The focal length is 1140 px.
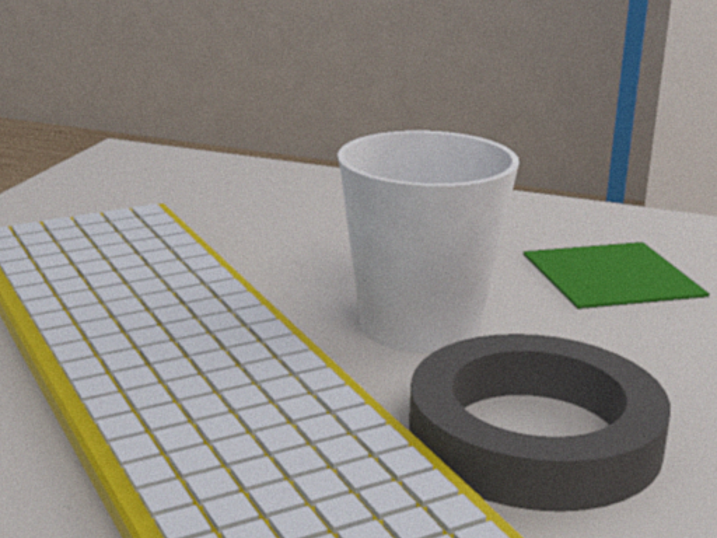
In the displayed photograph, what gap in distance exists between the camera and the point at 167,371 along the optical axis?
523 mm

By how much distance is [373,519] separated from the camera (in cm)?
42.7

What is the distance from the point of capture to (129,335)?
558mm

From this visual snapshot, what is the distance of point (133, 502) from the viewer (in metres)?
0.433

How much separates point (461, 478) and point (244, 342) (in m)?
0.138

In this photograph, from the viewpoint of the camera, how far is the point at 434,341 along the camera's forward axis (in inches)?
22.82

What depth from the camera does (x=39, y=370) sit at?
53.0cm

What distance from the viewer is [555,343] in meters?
0.543

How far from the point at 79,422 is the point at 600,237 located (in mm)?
385

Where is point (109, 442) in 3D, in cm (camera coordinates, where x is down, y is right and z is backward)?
(7.2, -10.3, -46.9)

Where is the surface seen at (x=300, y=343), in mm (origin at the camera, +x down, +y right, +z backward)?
(36, -28, -552)

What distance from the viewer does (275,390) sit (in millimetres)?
509

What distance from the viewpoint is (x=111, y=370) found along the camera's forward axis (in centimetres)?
52.3

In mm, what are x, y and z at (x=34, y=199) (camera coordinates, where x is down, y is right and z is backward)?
(-48, -224, -781)
